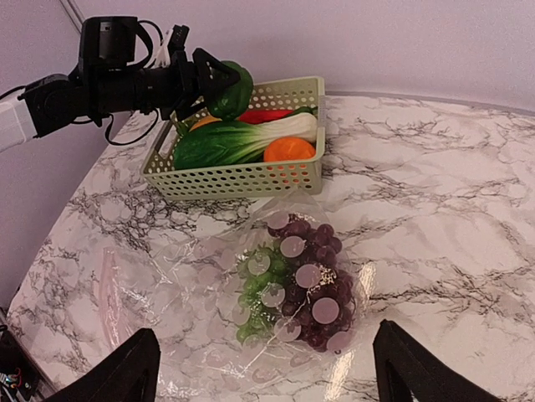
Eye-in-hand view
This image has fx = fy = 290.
> How far away from the fingertips is the green pepper near x=229, y=105?
A. 24.0 inches
B. 40.2 inches
C. 8.5 inches
D. 14.3 inches
D
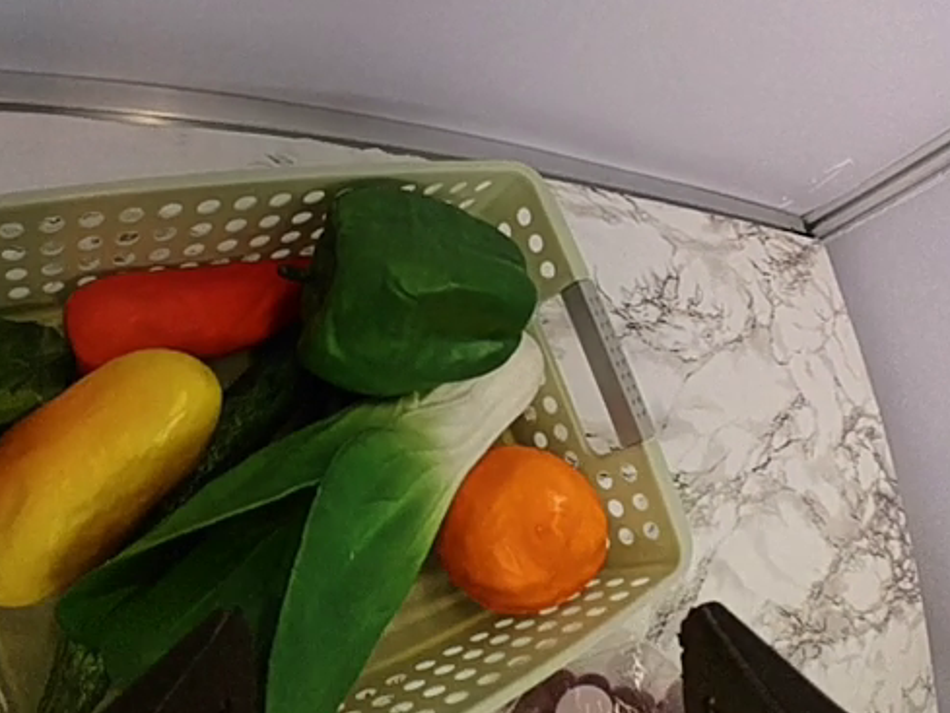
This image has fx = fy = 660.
> How far away from the fingertips is the basket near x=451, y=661?
A. 7.0 inches
B. 4.4 inches
A
